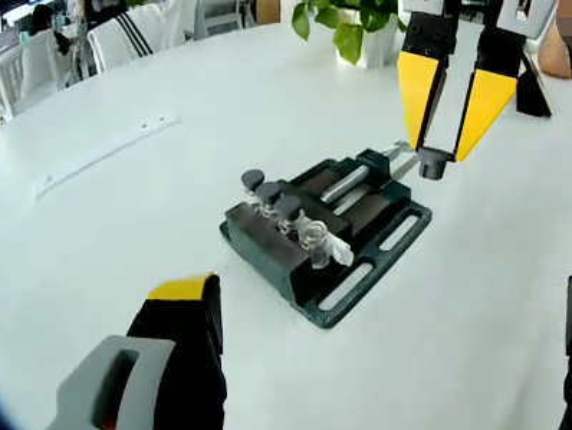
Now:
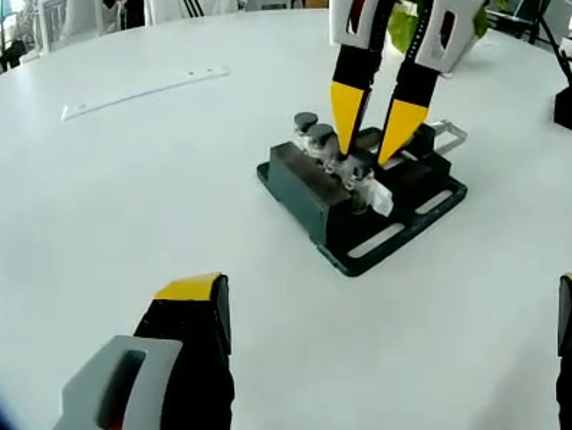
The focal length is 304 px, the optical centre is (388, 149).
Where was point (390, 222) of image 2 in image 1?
[356, 266]
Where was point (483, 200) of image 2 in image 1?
[450, 219]
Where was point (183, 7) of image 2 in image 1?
[131, 48]
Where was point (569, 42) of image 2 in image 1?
hidden
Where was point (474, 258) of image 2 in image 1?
[447, 286]
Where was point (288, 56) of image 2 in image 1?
[238, 88]
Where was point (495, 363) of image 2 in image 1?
[479, 389]
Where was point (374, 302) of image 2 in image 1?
[352, 350]
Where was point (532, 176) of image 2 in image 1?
[499, 179]
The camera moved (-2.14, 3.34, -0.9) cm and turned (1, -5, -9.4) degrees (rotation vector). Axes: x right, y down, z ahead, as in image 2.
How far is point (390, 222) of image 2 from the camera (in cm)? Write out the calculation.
Same point in image 1: (356, 266)
Lens distortion: too large to triangulate
Estimated depth ≈ 23.6 cm
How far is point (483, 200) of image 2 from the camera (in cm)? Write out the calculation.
Same point in image 1: (450, 219)
Lens distortion: small
With the camera's turn undone = (450, 219) rotated by (-1, 5, 9.4) degrees = (465, 238)
Shift in y = 238 - 200 = 38 px
Pixels from centre = 238 - 149 = 89 px
Depth = (focal length · move down - pixels from centre · move ahead) / shift = (304 · 3.34 - 89 · (-0.9)) / 38 = (1015.36 - (-80.1)) / 38 = 1095.46 / 38 = 28.8 cm
